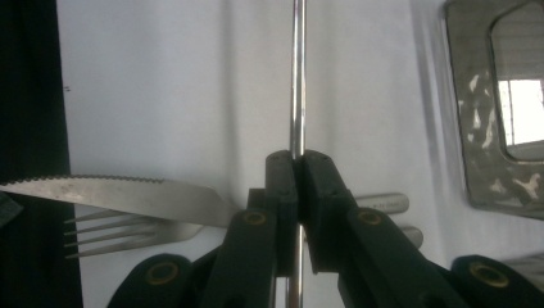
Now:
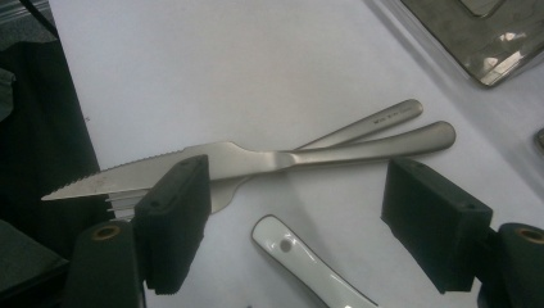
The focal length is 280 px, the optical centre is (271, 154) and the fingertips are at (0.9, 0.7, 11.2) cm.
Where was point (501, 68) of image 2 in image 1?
[497, 200]
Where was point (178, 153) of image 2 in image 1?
[156, 183]
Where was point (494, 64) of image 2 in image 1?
[495, 194]
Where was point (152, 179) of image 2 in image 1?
[122, 201]
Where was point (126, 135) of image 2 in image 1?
[106, 127]
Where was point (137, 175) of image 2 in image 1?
[107, 193]
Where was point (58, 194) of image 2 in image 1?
[15, 188]
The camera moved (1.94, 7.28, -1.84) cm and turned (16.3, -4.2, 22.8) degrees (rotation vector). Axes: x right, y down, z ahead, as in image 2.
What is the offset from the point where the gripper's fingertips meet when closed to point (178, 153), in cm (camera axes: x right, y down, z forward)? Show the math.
Match in image 1: (156, 183)
Lens distortion: small
With the camera's turn undone = (156, 183) rotated by (-16.3, 4.2, -22.8) degrees = (207, 307)
Parallax in y = 307 − 153 = 154 px
Pixels from centre = 307 − 154 = 153 px
Depth = (focal length × move down − pixels from centre × move ahead) ÷ parallax = (280 × 7.28 − 153 × (-1.84)) ÷ 154 = (2038.4 − (-281.52)) ÷ 154 = 2319.92 ÷ 154 = 15.1 cm
Right of the camera = (x − centre x) × depth ÷ focal length = (178 − 271) × 15.1 ÷ 280 = -5.0 cm
Down from the camera = (y − centre y) × depth ÷ focal length = (153 − 154) × 15.1 ÷ 280 = -0.1 cm
From the fingertips = (right, down, depth) − fingertips = (-5.0, -0.1, 15.1) − (0.9, 0.7, 11.2) = (-5.9, -0.8, 3.9) cm
Between the fingers? no
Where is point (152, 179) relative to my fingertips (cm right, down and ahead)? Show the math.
Match in image 1: (122, 201)
Lens distortion: small
With the camera's turn undone = (122, 201) rotated by (-16.3, 4.2, -22.8) degrees = (179, 342)
Parallax in y = 342 − 179 = 163 px
Pixels from centre = 342 − 154 = 188 px
Depth = (focal length × move down − pixels from centre × move ahead) ÷ parallax = (280 × 7.28 − 188 × (-1.84)) ÷ 163 = (2038.4 − (-345.92)) ÷ 163 = 2384.32 ÷ 163 = 14.6 cm
Right of the camera = (x − centre x) × depth ÷ focal length = (152 − 271) × 14.6 ÷ 280 = -6.2 cm
Down from the camera = (y − centre y) × depth ÷ focal length = (179 − 154) × 14.6 ÷ 280 = 1.3 cm
From the fingertips = (right, down, depth) − fingertips = (-6.2, 1.3, 14.6) − (0.9, 0.7, 11.2) = (-7.1, 0.6, 3.4) cm
Between the fingers? no
